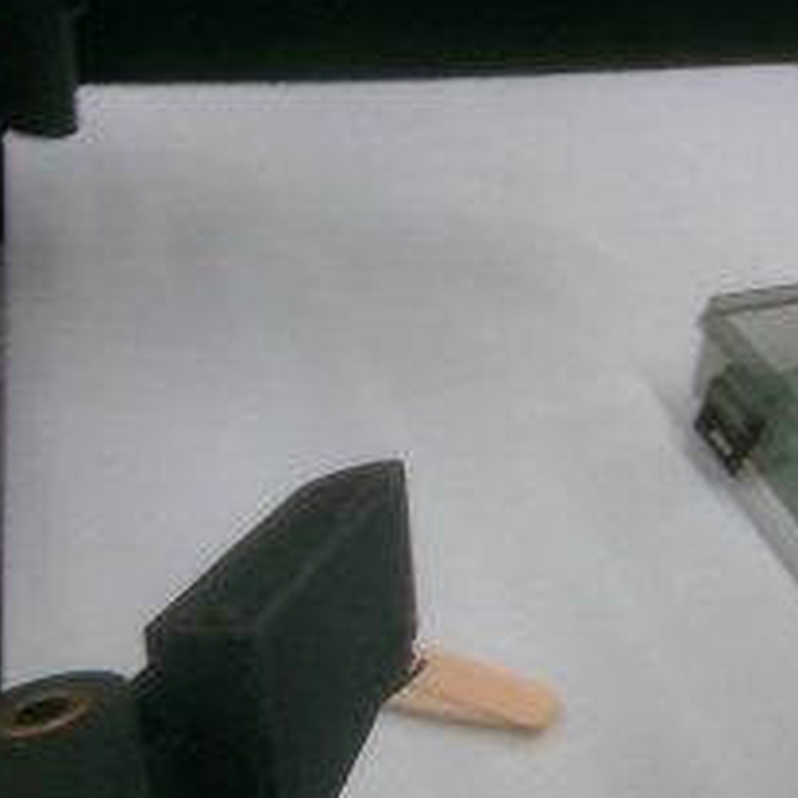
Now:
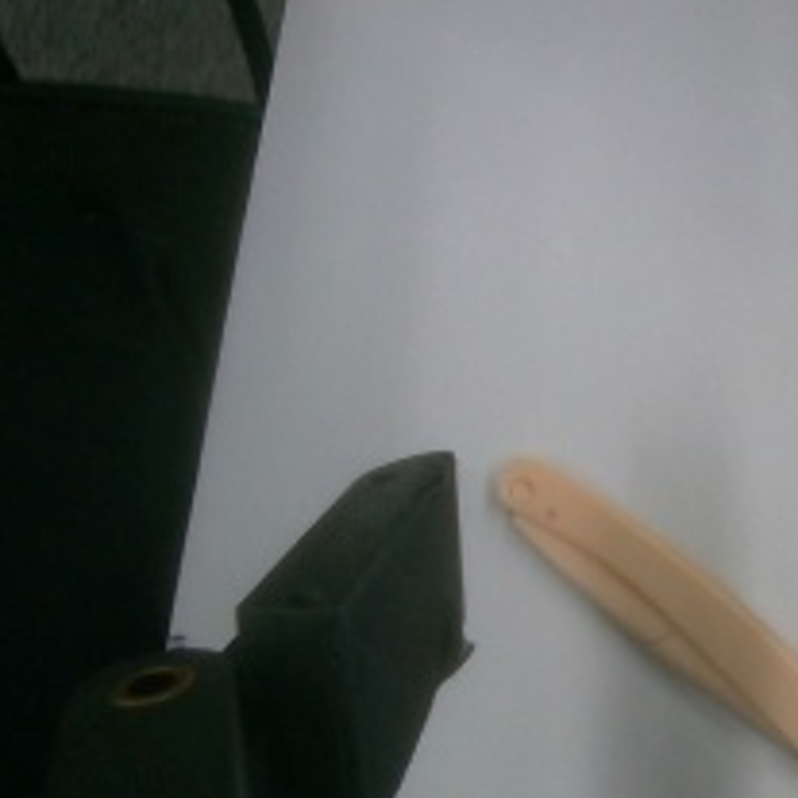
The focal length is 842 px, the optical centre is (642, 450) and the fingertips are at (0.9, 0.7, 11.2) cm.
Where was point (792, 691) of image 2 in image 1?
[483, 682]
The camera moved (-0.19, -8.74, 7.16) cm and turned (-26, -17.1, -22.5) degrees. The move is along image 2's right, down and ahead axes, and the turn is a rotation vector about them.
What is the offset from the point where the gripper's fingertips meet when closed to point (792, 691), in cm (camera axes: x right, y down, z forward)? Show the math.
Match in image 1: (483, 682)
Lens distortion: small
With the camera's turn undone = (483, 682) rotated by (26, 17.1, 22.5) degrees = (735, 271)
Shift in y = 271 - 691 = -420 px
Pixels from centre = 271 - 450 = -179 px
Depth = (focal length * move down - pixels from centre * move ahead) / shift = (842 * (-8.74) - (-179) * 7.16) / (-420) = (-7359.08 - (-1281.64)) / (-420) = -6077.44 / (-420) = 14.5 cm
Right of the camera = (x - centre x) * depth / focal length = (792 - 642) * 14.5 / 842 = 2.6 cm
Down from the camera = (y - centre y) * depth / focal length = (691 - 450) * 14.5 / 842 = 4.2 cm
Offset = (right, down, depth) - fingertips = (2.6, 4.2, 14.5) - (0.9, 0.7, 11.2) = (1.7, 3.5, 3.3) cm
Would the fingertips close on that exact spot? no
